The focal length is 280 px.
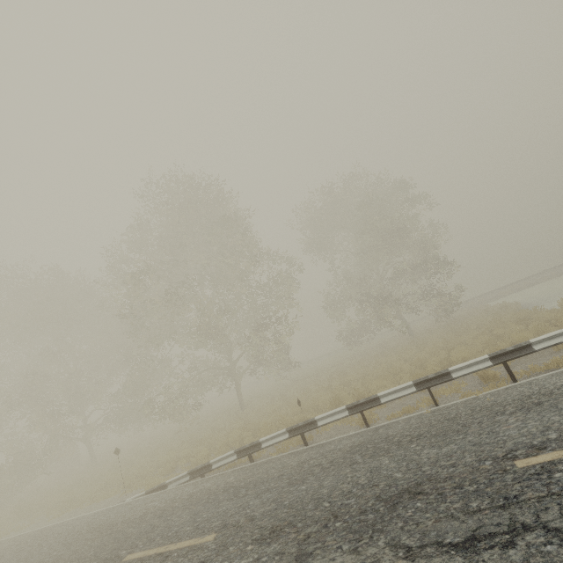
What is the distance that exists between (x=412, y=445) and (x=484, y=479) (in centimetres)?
190

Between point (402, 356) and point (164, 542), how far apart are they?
45.3ft

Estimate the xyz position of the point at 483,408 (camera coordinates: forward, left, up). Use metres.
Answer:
(6.18, -4.43, -2.79)

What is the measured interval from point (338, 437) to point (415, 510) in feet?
14.6

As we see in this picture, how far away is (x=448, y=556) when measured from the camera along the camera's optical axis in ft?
9.93

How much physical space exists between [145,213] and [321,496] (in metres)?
22.3

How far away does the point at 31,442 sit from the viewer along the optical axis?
77.4ft

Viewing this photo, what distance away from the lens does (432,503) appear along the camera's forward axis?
3.87 metres

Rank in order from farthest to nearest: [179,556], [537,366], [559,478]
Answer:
[537,366]
[179,556]
[559,478]

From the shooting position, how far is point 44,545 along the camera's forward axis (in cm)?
855

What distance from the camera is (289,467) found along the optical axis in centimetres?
715

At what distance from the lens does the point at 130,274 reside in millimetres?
16656

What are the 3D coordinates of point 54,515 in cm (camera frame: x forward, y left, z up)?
(1245, 1005, -1033)

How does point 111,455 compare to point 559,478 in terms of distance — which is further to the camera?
point 111,455

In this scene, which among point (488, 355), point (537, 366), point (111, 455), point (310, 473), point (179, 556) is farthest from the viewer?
point (111, 455)

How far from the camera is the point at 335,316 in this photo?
1002 inches

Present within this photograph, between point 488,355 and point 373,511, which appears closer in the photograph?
point 373,511

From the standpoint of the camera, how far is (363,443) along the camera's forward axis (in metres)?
6.82

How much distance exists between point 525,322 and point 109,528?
60.4 feet

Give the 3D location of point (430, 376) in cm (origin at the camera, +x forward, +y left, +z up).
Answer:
(766, -406, -257)

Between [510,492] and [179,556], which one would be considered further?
[179,556]

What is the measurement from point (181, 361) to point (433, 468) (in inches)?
833

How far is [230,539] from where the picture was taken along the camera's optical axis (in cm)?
491
